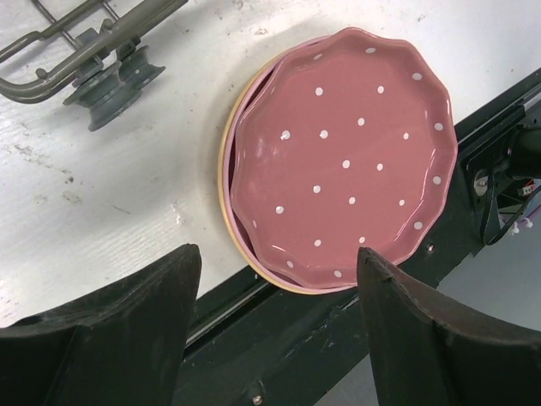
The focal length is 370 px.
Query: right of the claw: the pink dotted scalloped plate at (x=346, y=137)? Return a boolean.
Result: True
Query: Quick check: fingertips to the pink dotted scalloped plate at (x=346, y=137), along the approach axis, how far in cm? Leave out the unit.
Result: 14
